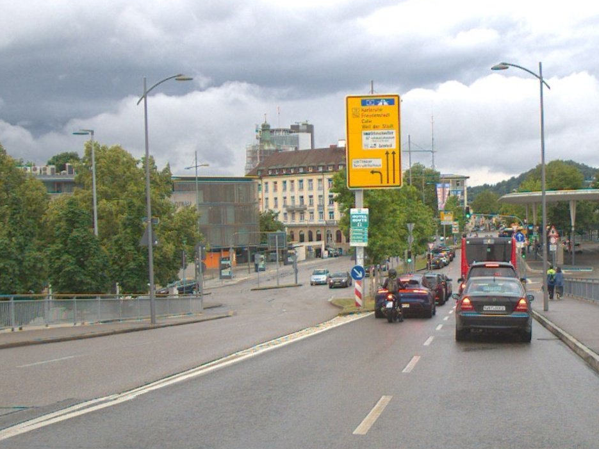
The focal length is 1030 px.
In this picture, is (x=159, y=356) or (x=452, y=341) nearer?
(x=159, y=356)

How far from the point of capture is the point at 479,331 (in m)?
22.6

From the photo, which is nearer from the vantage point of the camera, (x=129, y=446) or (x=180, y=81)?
(x=129, y=446)

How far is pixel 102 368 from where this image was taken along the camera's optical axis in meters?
16.8

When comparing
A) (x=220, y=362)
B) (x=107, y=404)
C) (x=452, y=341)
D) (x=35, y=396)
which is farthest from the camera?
(x=452, y=341)

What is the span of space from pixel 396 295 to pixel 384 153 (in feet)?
40.4

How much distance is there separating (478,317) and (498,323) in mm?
447

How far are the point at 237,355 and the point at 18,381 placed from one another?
16.1 ft

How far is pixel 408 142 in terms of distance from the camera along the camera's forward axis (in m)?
43.0

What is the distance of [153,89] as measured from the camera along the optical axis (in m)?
38.5

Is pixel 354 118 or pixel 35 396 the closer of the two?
pixel 35 396

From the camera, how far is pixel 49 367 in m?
17.7

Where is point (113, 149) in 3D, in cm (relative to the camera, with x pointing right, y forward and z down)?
(-1305, 7470, -499)

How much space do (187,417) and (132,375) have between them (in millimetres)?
5258

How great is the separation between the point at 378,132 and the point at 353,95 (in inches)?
72.4

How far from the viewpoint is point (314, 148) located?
4312cm

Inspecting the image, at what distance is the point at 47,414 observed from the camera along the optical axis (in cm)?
1092

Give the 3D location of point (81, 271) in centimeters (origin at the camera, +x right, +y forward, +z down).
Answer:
(-790, 3837, 163)

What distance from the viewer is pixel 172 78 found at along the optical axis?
1509 inches

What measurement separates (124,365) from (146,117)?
21.8 m

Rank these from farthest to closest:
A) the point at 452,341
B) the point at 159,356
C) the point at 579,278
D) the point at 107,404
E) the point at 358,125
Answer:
the point at 579,278, the point at 358,125, the point at 452,341, the point at 159,356, the point at 107,404

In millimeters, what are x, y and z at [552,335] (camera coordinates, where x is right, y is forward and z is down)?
(5924, 23798, 2486)

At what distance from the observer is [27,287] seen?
1315 inches
